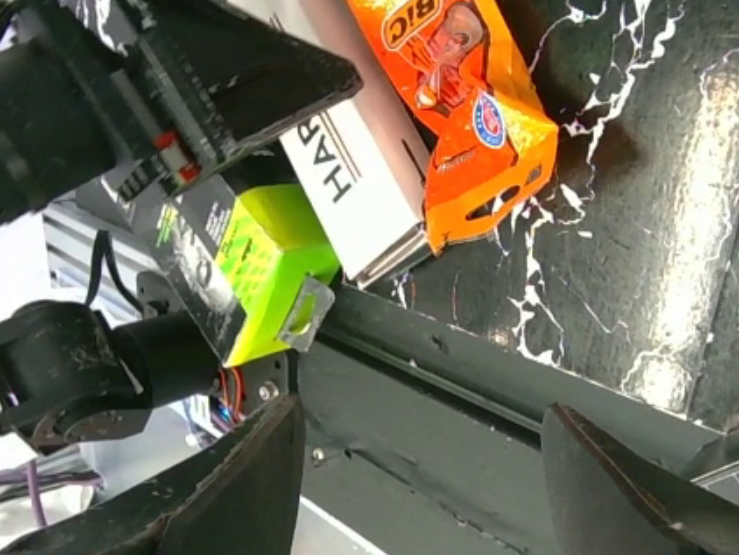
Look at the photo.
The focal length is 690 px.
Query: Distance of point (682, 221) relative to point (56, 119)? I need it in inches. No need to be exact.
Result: 9in.
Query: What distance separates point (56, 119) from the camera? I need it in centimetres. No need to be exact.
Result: 27cm.
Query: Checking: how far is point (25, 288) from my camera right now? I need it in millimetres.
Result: 735mm.
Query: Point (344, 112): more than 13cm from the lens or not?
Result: Yep.
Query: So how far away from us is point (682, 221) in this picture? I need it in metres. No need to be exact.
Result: 0.25m.
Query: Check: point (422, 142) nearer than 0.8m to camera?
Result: Yep.
